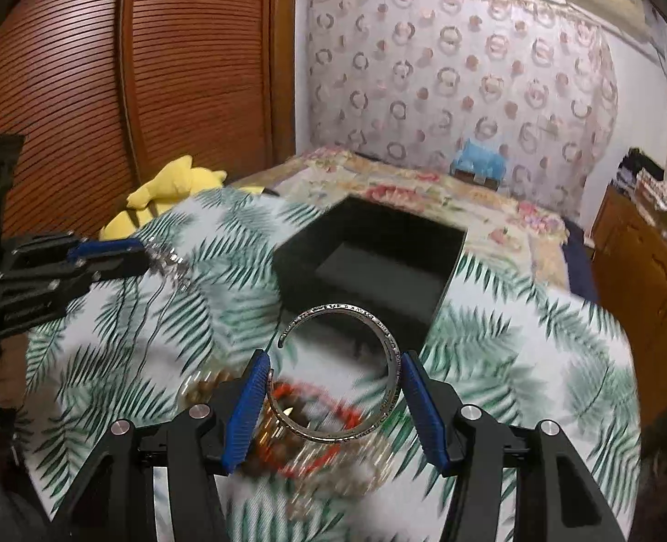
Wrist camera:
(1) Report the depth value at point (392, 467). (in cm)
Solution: approximately 14.1 cm
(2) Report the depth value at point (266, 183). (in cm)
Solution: approximately 106.3 cm
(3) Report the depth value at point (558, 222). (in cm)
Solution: approximately 99.4 cm
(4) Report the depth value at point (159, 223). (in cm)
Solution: approximately 37.7 cm
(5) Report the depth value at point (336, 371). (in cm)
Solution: approximately 19.8 cm
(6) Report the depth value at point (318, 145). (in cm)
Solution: approximately 226.7 cm
